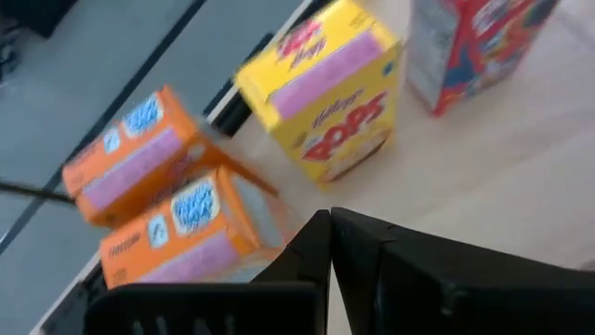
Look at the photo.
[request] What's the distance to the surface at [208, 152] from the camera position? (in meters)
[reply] Depth: 0.16 m.
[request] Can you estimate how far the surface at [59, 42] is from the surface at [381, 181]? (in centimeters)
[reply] Just about 241 cm.
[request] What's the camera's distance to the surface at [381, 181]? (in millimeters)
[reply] Its depth is about 239 mm.
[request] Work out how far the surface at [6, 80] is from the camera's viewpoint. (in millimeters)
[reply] It's 1910 mm away.
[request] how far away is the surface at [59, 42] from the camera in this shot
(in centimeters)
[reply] The depth is 187 cm.
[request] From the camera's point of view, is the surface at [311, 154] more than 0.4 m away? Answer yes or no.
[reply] no
